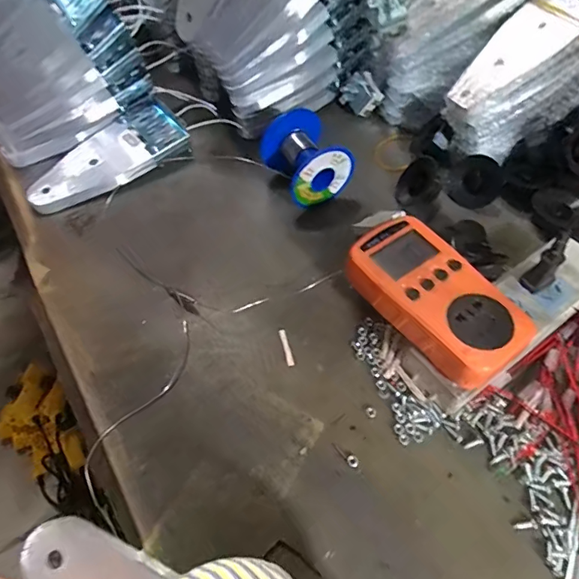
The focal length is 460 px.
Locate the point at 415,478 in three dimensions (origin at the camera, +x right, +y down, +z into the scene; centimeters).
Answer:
(8.5, 12.7, 30.6)

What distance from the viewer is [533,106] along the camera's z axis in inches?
16.42

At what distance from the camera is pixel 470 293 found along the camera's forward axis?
30.8 cm

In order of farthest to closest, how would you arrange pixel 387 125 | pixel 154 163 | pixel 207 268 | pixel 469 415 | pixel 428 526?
pixel 387 125
pixel 154 163
pixel 207 268
pixel 469 415
pixel 428 526

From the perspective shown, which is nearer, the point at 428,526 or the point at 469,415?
the point at 428,526

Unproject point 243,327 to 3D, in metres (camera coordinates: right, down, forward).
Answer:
(-0.038, 0.031, 0.368)

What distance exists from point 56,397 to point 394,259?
878mm

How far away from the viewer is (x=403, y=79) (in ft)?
1.525

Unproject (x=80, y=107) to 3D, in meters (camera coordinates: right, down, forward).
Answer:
(-0.207, -0.180, 0.452)

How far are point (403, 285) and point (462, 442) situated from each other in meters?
0.117

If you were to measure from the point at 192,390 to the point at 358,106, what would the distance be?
352 mm

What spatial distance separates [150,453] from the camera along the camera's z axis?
0.311 meters

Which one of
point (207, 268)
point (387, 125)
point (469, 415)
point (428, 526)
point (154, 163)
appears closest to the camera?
point (428, 526)

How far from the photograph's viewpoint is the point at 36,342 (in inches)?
45.82

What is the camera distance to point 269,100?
1.563ft

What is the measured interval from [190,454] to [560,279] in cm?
30.6

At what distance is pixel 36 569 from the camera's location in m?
0.229

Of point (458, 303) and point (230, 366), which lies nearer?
point (458, 303)

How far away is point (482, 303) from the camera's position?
305 mm

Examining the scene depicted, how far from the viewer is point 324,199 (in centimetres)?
43.6

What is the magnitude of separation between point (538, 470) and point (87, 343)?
340 mm

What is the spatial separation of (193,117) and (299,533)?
40.6cm
